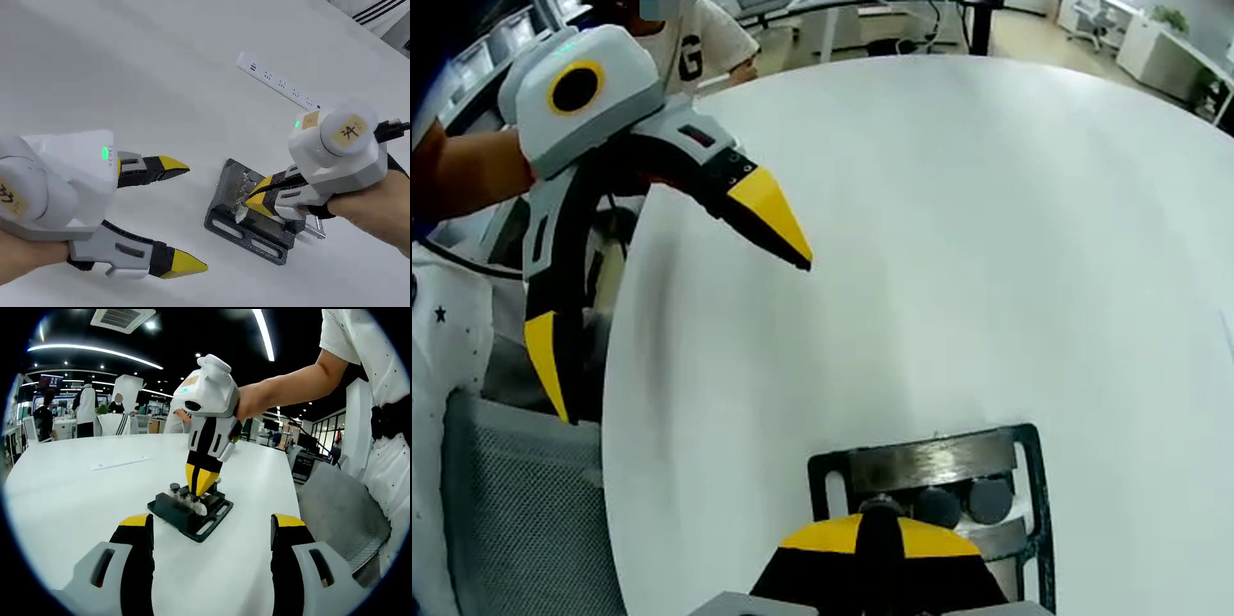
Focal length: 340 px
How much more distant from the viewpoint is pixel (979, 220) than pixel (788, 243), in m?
0.089
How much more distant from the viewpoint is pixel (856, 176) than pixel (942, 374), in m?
0.088
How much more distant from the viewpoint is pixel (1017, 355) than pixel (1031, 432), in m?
0.027
